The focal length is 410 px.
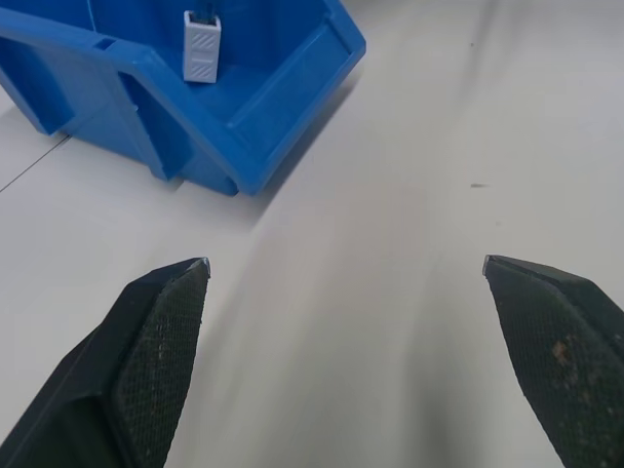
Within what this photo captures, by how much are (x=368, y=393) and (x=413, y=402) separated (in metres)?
0.01

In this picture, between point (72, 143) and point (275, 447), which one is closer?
point (275, 447)

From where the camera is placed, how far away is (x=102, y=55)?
146mm

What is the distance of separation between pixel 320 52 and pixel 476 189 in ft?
0.33

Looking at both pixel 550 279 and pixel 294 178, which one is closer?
pixel 550 279

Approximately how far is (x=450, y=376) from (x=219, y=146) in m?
0.12

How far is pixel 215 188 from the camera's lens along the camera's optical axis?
193 millimetres

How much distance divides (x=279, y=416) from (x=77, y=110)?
17.6cm

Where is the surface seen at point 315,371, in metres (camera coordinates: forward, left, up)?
(0.139, -0.001, -0.047)

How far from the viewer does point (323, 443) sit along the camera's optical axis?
0.12 meters

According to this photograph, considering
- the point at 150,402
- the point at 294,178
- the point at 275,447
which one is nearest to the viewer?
the point at 150,402

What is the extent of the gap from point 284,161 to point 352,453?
13.1 cm

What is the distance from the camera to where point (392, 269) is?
15.9 cm

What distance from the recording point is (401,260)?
0.528 ft

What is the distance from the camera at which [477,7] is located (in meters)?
0.27

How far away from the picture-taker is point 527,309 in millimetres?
83

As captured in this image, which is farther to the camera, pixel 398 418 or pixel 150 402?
pixel 398 418

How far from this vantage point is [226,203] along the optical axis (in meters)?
0.19

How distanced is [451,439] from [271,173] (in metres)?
0.12

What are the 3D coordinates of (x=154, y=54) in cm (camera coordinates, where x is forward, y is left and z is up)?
(14.3, 5.6, 6.4)

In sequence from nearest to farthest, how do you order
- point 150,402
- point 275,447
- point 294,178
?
point 150,402, point 275,447, point 294,178

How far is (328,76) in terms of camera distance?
20.1cm

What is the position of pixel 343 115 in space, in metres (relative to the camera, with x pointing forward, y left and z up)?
(0.215, -0.017, 0.063)
